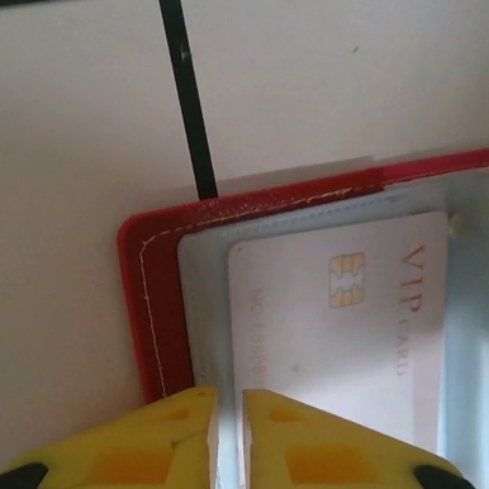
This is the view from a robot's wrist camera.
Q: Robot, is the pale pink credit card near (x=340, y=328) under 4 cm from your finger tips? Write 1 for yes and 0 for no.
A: 1
